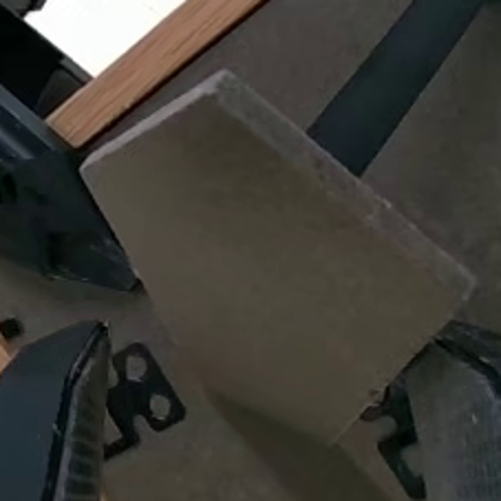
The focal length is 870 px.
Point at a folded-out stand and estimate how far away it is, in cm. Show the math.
Pixel: (279, 268)
Opposite edges: (113, 139), (395, 376)
Apparent size = √((395 − 113)² + (376 − 139)²) = 368 px
Physical size ≈ 4.4 cm
Depth = focal length × physical size ÷ apparent size = 870 × 4.4 ÷ 368 = 10.4 cm
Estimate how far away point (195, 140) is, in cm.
9.5
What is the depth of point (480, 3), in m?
0.127
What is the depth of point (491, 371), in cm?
7.8
